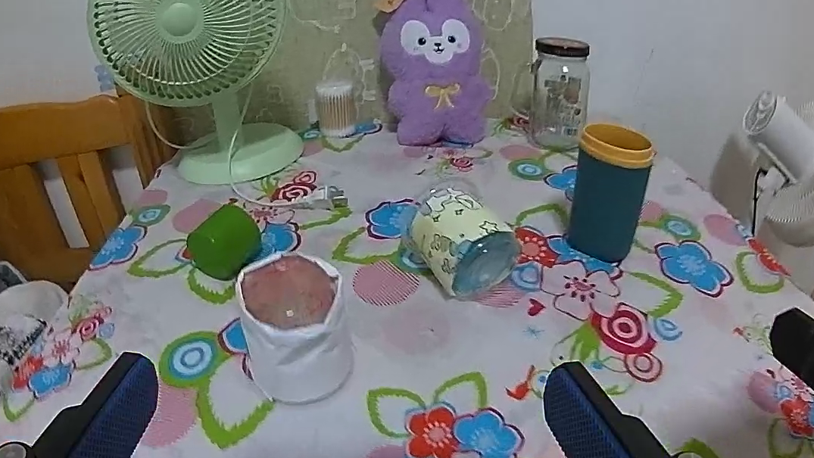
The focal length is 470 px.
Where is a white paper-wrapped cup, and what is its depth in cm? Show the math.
Location: (294, 363)
Edge pixels: (245, 336), (345, 320)
Apparent size = √((345 - 245)² + (336 - 320)²) = 101 px
True size ≈ 6.0 cm
Depth = focal length × true size / apparent size = 470 × 6.0 / 101 = 27.9 cm
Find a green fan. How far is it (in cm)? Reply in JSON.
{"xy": [185, 15], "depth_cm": 42.3}
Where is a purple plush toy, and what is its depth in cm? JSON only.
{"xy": [433, 35], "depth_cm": 57.3}
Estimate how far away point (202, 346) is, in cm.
33.5
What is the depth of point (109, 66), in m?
0.462
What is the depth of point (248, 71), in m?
0.502
